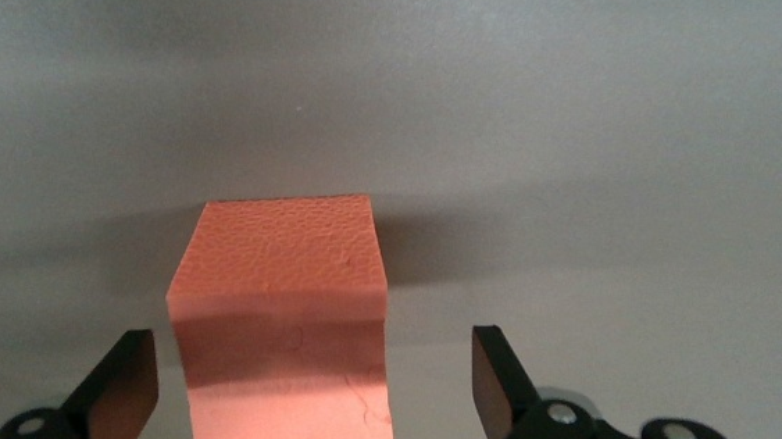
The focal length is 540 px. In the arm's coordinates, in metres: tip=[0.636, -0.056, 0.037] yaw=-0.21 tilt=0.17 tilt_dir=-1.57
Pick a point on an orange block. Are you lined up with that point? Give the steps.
Orange block: at (281, 335)
Where the gripper would land: (315, 338)
Offset right in the image ≈ -0.009 m
Offset up in the image ≈ 0.013 m
Image right, in the arm's axes = (cos(yaw), sin(yaw)) = (cos(-0.21), sin(-0.21)) = (0.978, -0.208)
Image up, in the arm's axes = (-sin(yaw), cos(yaw)) = (0.208, 0.978)
Move = offset right × image right + offset up × image up = -0.009 × (0.978, -0.208) + 0.013 × (0.208, 0.978) = (-0.006, 0.015) m
New position = tip + move = (0.636, -0.056) + (-0.006, 0.015) = (0.630, -0.041) m
Length of the move = √((-0.006)² + 0.015²) = 0.016 m
Lined up (within 0.02 m)? 0.016 < 0.02, so yes
